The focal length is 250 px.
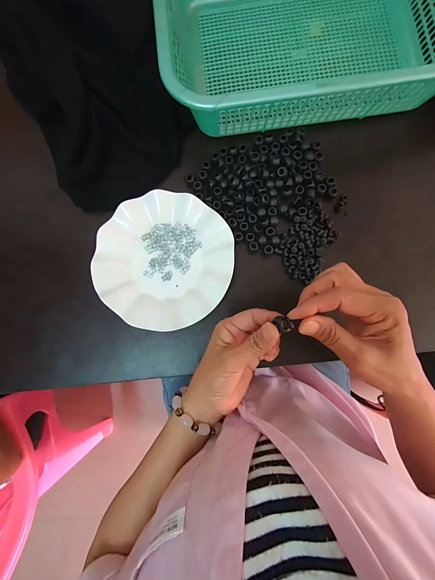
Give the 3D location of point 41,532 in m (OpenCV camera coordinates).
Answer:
(-0.846, 1.158, 1.240)

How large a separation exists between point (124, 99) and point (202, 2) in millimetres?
232

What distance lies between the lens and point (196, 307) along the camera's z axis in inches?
13.18

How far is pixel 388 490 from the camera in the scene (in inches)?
7.51

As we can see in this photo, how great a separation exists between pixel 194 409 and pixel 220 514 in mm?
91

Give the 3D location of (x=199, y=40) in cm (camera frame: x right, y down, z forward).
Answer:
(-2.8, -38.5, 36.8)

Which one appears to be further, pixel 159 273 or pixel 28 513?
pixel 28 513

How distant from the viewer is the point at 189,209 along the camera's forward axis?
344 mm

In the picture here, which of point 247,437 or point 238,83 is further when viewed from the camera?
point 238,83

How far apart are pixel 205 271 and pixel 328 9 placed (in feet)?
1.452

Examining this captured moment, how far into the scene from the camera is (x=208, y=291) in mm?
337

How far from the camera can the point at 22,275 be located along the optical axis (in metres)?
0.350

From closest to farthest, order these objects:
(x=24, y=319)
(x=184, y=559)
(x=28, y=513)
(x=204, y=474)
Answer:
(x=184, y=559)
(x=204, y=474)
(x=24, y=319)
(x=28, y=513)

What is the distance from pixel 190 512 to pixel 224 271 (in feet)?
0.782

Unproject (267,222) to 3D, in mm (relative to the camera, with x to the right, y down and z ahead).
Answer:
(69, -95, 341)

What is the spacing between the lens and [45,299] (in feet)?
1.166

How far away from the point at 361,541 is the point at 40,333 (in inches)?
15.84

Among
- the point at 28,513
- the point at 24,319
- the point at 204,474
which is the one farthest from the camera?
the point at 28,513

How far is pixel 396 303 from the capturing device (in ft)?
0.659

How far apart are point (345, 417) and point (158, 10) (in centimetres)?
56.9

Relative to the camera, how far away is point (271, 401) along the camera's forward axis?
315 mm

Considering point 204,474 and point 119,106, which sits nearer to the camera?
point 204,474

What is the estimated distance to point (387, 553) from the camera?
15.2 centimetres
